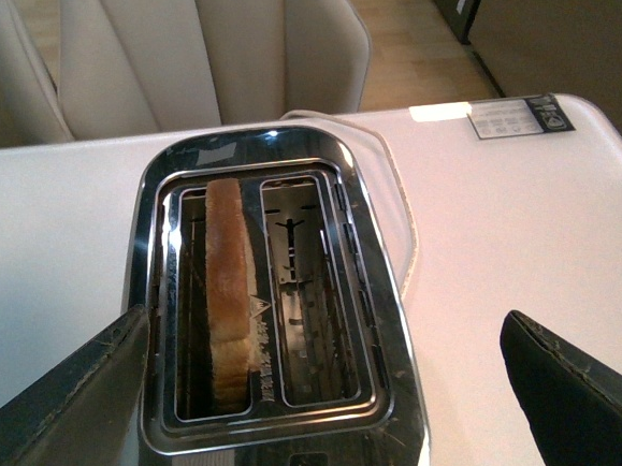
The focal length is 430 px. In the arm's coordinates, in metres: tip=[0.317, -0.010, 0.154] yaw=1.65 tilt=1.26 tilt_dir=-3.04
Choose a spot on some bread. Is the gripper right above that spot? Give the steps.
Bread: pixel (227, 288)
Going straight down, the gripper lands at: (317, 457)
Gap right in the image ≈ -0.040 m
Gap up in the image ≈ 0.061 m
Image right, in the arm's axes = (cos(yaw), sin(yaw)) = (cos(1.65), sin(1.65)) = (-0.079, 0.997)
Image up, in the arm's axes = (-sin(yaw), cos(yaw)) = (-0.997, -0.079)
Move = gap right × image right + gap up × image up = -0.040 × (-0.079, 0.997) + 0.061 × (-0.997, -0.079) = (-0.058, -0.045) m
New position = tip + move = (0.317, -0.010) + (-0.058, -0.045) = (0.259, -0.055) m
Distance to move = √((-0.058)² + (-0.045)²) = 0.073 m
Lined up (within 0.02 m)? 0.073 ≥ 0.02, so no
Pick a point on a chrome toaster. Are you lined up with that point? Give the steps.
Chrome toaster: pixel (269, 308)
Going straight down, the gripper lands at: (317, 457)
Gap right in the image ≈ -0.024 m
Gap up in the image ≈ 0.072 m
Image right, in the arm's axes = (cos(yaw), sin(yaw)) = (cos(1.65), sin(1.65)) = (-0.079, 0.997)
Image up, in the arm's axes = (-sin(yaw), cos(yaw)) = (-0.997, -0.079)
Move = gap right × image right + gap up × image up = -0.024 × (-0.079, 0.997) + 0.072 × (-0.997, -0.079) = (-0.070, -0.030) m
New position = tip + move = (0.317, -0.010) + (-0.070, -0.030) = (0.247, -0.040) m
Distance to move = √((-0.070)² + (-0.030)²) = 0.076 m
Lined up (within 0.02 m)? 0.076 ≥ 0.02, so no
